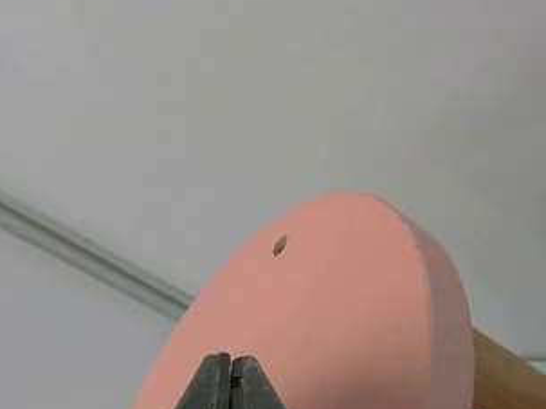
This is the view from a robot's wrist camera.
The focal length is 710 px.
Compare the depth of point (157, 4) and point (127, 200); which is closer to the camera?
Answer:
point (157, 4)
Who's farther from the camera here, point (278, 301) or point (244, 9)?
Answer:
point (244, 9)
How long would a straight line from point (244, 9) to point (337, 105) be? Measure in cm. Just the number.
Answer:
7.5
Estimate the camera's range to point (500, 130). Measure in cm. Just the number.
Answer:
36.3
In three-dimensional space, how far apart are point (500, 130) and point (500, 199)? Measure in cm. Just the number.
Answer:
6.5
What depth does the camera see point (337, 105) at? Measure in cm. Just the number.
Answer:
39.5
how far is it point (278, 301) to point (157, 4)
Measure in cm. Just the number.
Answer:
20.7
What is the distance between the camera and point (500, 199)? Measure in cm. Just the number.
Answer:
41.5
